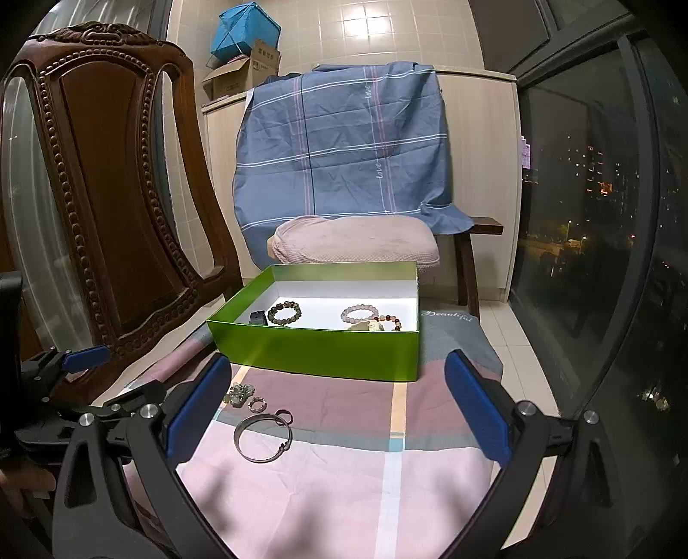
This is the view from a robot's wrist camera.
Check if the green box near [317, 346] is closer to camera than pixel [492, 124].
Yes
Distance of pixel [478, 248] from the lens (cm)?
109 cm
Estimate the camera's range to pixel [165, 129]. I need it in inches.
38 in
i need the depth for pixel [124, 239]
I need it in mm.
262 mm
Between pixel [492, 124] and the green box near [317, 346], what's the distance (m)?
1.13 m
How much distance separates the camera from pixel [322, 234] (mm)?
626 mm
